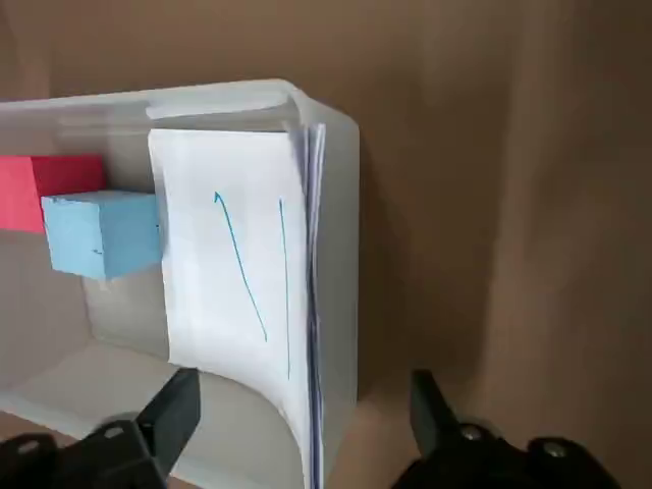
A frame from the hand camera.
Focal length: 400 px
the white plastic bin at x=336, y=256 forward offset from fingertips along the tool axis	77 millimeters.
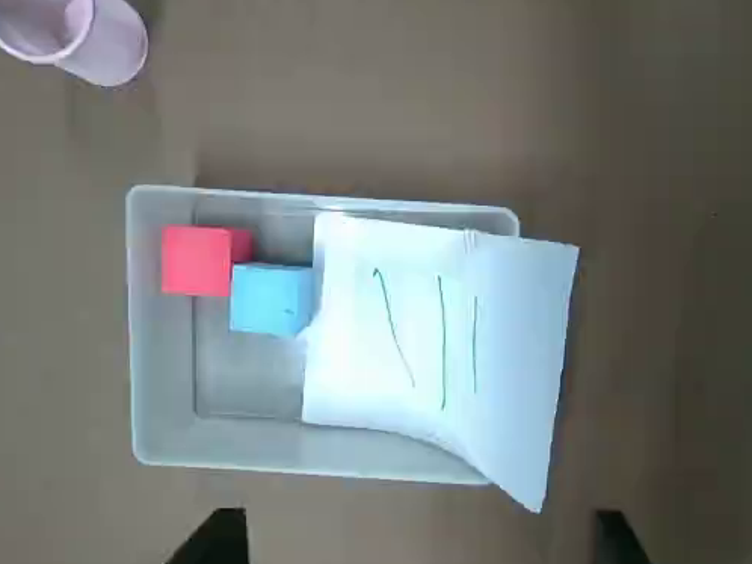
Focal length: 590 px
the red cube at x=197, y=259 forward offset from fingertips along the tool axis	370 millimeters.
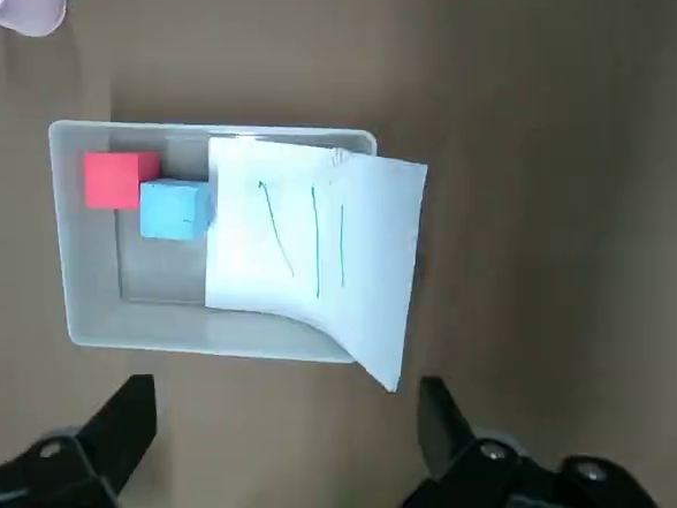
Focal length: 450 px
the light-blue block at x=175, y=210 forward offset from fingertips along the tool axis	338 millimeters.
